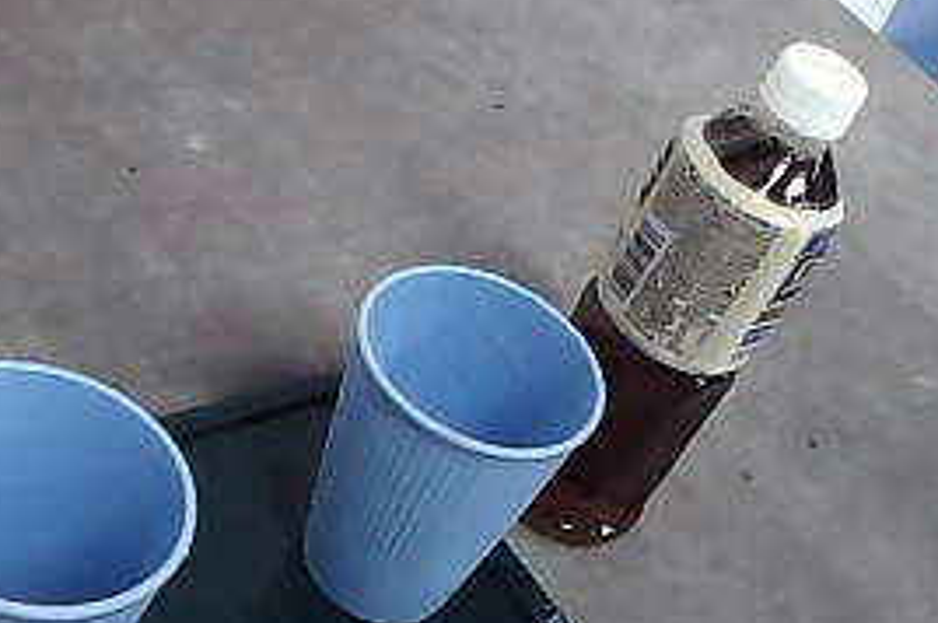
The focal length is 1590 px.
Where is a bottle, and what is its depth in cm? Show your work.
Location: (736, 222)
Opposite edges: (615, 245), (764, 342)
Size in the image = sqrt((764 - 615)^2 + (342 - 245)^2) = 178 px
True size ≈ 6.0 cm
Distance from the camera = focal length * true size / size in the image = 1590 * 6.0 / 178 = 53.6 cm
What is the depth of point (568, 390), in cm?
51.5
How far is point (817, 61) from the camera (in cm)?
49.9
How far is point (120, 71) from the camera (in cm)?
72.3
